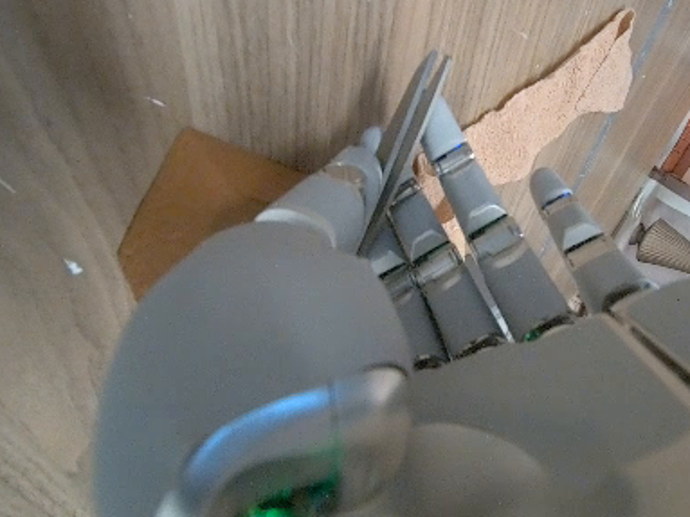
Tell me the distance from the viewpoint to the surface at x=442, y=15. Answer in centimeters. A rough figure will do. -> 17
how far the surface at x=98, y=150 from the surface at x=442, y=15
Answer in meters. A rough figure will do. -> 0.14
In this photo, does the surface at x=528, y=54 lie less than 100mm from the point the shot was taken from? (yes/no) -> no
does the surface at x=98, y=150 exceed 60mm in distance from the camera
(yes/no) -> yes
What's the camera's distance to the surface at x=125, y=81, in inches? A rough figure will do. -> 5
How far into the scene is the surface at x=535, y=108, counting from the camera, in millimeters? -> 243
